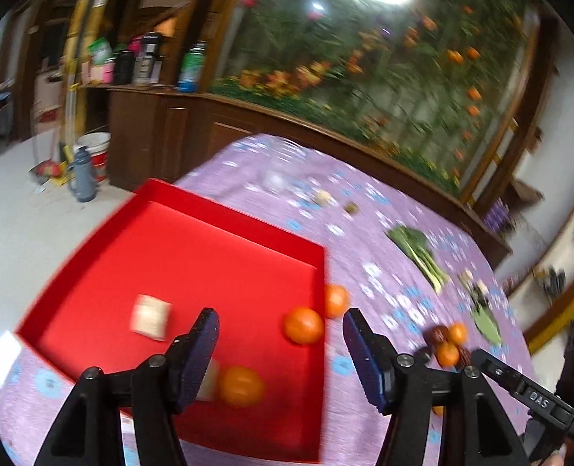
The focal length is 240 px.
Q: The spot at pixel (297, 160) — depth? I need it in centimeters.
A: ~59.6 centimeters.
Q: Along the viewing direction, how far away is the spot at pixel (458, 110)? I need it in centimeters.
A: ~107.9 centimeters.
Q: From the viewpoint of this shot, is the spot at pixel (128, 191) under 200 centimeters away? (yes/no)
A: Yes.
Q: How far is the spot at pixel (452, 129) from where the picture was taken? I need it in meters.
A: ~1.167 meters.
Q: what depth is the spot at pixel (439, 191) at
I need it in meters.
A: ~1.287 meters.
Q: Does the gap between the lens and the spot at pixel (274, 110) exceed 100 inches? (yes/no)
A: No.
